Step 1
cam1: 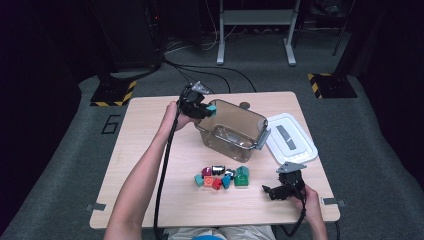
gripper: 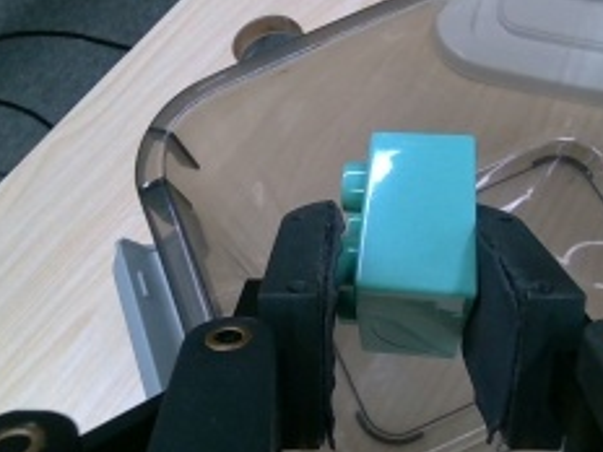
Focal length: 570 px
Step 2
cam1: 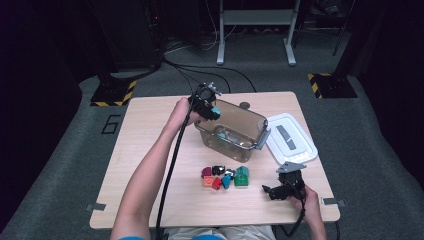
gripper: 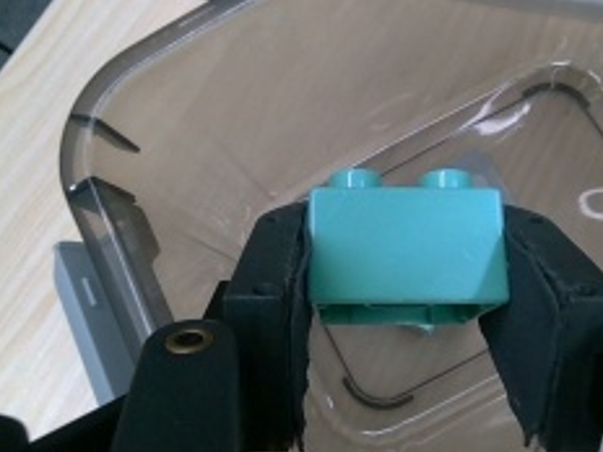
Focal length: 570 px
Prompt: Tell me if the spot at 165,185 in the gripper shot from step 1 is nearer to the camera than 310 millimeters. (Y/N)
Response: Y.

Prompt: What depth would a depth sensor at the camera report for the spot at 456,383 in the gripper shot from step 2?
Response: About 254 millimeters.

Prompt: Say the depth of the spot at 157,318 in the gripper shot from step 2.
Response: About 163 millimeters.

